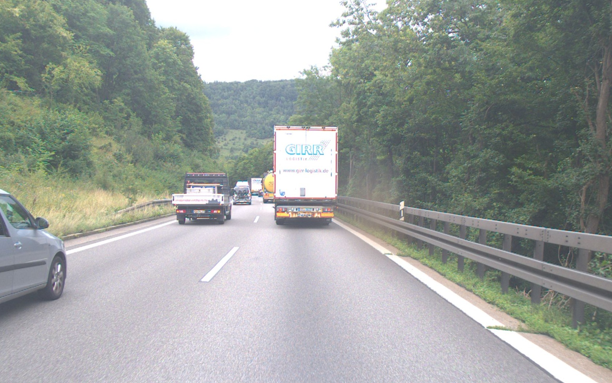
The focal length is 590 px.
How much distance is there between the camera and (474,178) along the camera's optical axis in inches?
841

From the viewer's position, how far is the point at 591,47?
14.1m

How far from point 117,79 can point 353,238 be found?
6776 cm

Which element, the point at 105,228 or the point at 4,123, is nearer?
the point at 105,228

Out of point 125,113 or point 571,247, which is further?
point 125,113

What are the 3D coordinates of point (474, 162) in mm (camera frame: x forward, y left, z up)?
(20522, -5890, 954)

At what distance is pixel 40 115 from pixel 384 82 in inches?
1487

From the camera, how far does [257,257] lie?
1359 centimetres

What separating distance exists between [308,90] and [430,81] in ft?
149

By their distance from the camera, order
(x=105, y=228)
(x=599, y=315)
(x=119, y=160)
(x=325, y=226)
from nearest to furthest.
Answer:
(x=599, y=315) < (x=105, y=228) < (x=325, y=226) < (x=119, y=160)

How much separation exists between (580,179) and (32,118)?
49.9m

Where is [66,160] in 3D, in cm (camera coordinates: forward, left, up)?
(4943, 2017, 250)

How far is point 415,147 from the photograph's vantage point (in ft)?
126

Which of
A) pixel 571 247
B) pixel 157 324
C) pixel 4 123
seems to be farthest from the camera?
pixel 4 123

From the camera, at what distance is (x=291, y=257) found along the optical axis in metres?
13.6

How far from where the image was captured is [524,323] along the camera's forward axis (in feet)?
22.9

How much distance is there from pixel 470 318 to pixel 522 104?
572 inches

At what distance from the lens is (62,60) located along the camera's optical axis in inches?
2582

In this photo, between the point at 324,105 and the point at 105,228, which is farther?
the point at 324,105

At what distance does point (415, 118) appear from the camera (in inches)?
1383

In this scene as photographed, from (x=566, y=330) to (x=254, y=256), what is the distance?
805 cm

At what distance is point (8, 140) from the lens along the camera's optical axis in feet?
157

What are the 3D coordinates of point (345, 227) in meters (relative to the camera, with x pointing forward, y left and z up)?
(23.85, -1.63, -1.38)
